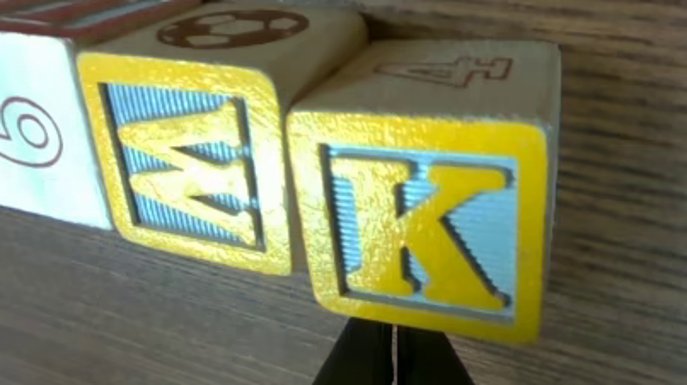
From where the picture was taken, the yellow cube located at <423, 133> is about 2 inches away.
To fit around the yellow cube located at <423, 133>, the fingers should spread 1 inch.
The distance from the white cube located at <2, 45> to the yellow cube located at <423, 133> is 2 inches.
